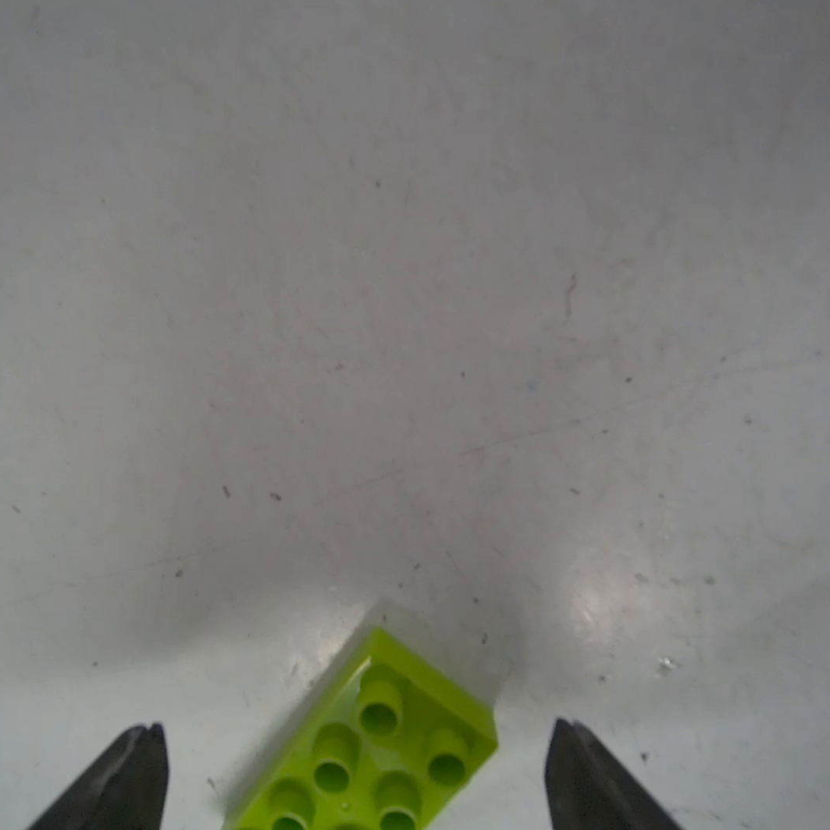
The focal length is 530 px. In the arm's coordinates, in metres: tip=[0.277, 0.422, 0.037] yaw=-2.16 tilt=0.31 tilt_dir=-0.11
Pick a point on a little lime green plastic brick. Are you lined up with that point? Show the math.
Little lime green plastic brick: at (397, 737)
Spot straight below the gripper: (371, 724)
Error right in the image ~ 0.005 m
Error up in the image ~ -0.004 m
Image right, in the arm's axes = (cos(yaw), sin(yaw)) = (cos(-2.16), sin(-2.16)) = (-0.556, -0.831)
Image up, in the arm's axes = (-sin(yaw), cos(yaw)) = (0.831, -0.556)
Move = error right * image right + error up * image up = 0.005 * (-0.556, -0.831) + (-0.004) * (0.831, -0.556) = (-0.006, -0.002) m
Target = tip + move = (0.277, 0.422) + (-0.006, -0.002) = (0.271, 0.420) m
Distance to move = sqrt((-0.006)**2 + (-0.002)**2) = 0.006 m
Lined up (within 0.02 m)? 0.006 < 0.02, so yes
